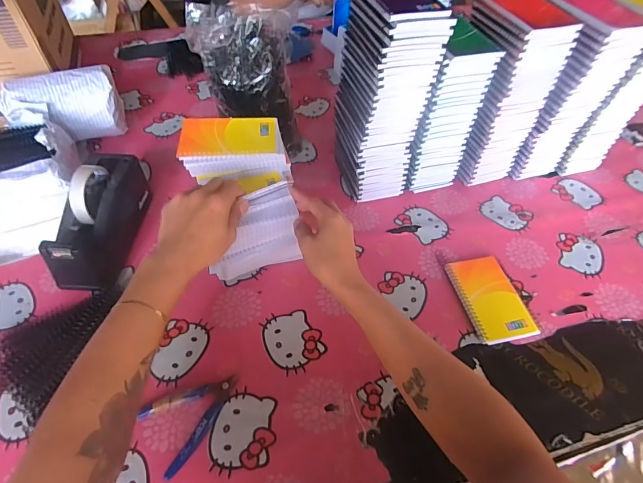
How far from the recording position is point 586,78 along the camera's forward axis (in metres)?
0.576

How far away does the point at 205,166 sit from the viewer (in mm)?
525

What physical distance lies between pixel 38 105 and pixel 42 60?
129mm

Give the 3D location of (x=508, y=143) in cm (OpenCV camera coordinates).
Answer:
(33.2, -17.3, 69.4)

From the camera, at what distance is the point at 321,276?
441mm

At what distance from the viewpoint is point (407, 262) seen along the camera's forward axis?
622 millimetres

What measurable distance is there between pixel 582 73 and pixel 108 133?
828 mm

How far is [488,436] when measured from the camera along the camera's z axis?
13.37 inches

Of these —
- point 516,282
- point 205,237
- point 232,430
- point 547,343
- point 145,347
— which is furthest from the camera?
point 516,282

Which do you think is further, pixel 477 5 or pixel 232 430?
pixel 477 5

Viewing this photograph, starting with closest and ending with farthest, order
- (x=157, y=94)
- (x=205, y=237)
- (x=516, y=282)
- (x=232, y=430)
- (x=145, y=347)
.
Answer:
(x=145, y=347) < (x=205, y=237) < (x=232, y=430) < (x=516, y=282) < (x=157, y=94)

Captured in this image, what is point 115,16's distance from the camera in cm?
209.5

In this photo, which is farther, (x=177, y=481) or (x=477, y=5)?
(x=477, y=5)

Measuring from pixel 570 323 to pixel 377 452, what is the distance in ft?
1.115

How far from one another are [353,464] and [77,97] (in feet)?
2.462

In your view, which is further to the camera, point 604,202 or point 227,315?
point 604,202

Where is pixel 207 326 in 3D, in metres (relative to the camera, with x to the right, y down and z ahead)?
(-0.156, 0.117, 0.538)

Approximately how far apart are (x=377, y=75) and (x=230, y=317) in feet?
1.257

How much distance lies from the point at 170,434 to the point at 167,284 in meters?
0.193

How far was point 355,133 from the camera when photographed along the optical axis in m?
0.619

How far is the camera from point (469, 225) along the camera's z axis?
0.676 metres

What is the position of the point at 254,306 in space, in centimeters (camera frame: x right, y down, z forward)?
(-9.5, 9.3, 56.0)

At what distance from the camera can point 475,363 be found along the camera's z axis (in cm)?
51.9
